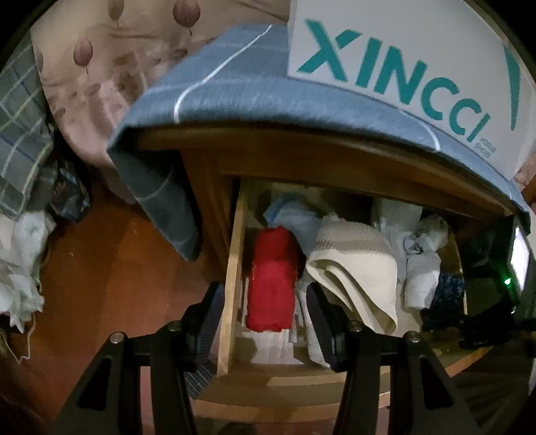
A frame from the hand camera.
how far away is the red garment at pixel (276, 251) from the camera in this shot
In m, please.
0.237 metres
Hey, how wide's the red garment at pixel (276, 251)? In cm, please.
5.2 centimetres
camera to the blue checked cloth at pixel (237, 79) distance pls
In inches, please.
3.7 inches
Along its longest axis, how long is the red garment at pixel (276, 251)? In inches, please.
4.9 inches
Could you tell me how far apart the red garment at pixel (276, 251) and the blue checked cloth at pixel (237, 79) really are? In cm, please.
18.3 centimetres
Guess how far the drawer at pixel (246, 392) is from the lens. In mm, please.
138 millimetres
